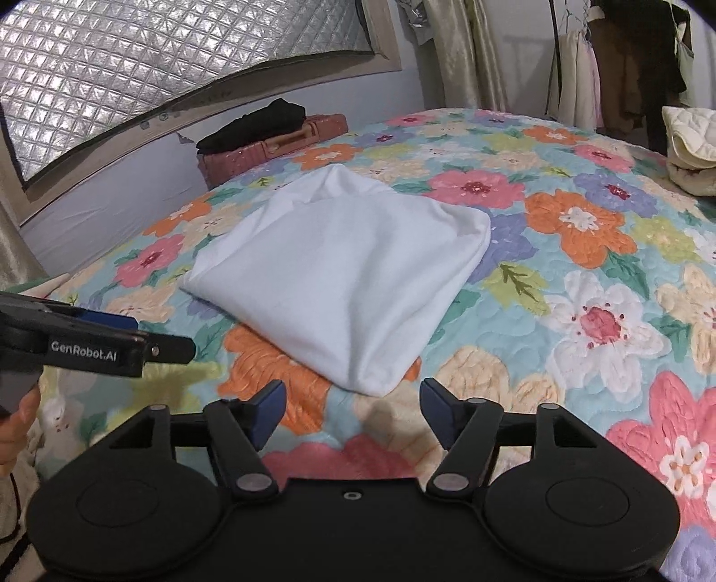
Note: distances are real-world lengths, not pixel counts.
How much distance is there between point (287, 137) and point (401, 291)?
2.639 feet

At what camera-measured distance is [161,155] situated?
0.902m

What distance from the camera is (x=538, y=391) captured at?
0.215 meters

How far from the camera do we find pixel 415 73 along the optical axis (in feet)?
4.400

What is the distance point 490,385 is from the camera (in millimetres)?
231

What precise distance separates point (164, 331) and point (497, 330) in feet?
1.192

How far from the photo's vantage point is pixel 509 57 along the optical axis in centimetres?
116.1

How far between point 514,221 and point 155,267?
570mm

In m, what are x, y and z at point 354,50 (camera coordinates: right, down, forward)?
(0.011, -1.060, 1.056)

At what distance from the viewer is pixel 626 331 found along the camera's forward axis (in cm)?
22.3

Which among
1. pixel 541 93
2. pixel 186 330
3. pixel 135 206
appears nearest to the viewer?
pixel 186 330

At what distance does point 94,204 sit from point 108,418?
3.104 feet

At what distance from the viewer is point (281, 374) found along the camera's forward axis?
0.270m

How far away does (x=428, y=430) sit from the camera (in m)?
0.205

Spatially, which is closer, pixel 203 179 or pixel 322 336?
pixel 322 336

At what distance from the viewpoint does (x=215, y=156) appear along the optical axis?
83.5cm

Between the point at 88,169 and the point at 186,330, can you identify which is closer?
the point at 186,330

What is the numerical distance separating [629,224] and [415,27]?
1.446 metres

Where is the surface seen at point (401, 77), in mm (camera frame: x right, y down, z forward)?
(237, -1121, 1307)

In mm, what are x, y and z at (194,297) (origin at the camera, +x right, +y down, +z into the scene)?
(-208, -17, 407)

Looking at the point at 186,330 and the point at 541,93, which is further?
the point at 541,93

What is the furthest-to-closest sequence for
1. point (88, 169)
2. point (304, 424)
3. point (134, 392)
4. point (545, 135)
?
point (88, 169) > point (545, 135) > point (134, 392) > point (304, 424)

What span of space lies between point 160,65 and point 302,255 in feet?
3.283
